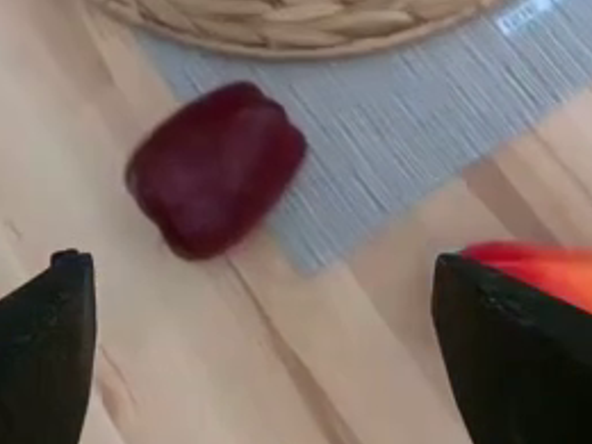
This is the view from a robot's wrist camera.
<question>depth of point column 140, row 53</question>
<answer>It's about 39.2 cm away.</answer>
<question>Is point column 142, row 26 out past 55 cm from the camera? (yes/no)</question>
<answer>no</answer>
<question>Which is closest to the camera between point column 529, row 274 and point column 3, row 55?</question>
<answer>Looks like point column 529, row 274.</answer>
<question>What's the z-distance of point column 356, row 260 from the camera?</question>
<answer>It's 37.9 cm away.</answer>
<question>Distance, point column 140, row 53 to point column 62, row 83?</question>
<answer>4.6 cm or so.</answer>
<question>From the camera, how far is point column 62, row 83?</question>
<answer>I'd say 39.0 cm.</answer>
